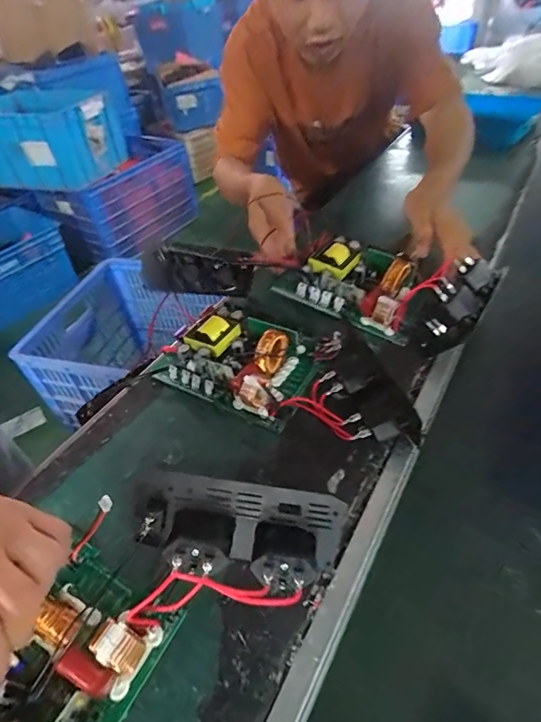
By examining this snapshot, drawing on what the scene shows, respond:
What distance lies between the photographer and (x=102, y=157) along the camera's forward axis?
1.787 m

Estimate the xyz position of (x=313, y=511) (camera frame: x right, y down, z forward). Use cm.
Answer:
(2.9, 10.1, 27.7)

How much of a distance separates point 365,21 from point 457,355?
26.15 inches

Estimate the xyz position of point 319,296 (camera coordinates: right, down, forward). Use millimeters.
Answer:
(55, -74, 465)

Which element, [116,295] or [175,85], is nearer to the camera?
[116,295]

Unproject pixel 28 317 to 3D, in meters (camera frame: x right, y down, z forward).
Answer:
(-1.064, -0.189, 1.805)

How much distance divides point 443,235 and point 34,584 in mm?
487

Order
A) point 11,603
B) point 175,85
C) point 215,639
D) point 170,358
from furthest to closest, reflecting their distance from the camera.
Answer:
point 175,85 → point 170,358 → point 215,639 → point 11,603

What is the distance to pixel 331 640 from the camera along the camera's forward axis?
258mm

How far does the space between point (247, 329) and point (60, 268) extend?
5.401 ft

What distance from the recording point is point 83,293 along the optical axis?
1221mm

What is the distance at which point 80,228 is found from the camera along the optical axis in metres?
1.902

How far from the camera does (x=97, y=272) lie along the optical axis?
1.258 meters

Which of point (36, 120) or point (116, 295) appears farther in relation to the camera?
point (36, 120)

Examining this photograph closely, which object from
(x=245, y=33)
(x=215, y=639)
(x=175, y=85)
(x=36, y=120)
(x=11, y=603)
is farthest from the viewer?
(x=175, y=85)

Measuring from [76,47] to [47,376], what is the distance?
1.677 meters

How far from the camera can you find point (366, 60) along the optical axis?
2.359 ft

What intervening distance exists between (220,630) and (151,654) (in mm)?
44

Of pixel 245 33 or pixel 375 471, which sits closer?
pixel 375 471

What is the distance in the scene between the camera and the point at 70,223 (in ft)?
6.272

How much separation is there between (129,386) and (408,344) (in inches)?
11.64

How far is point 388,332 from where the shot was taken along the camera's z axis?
432 millimetres

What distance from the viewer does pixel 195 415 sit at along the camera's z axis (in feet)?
1.314
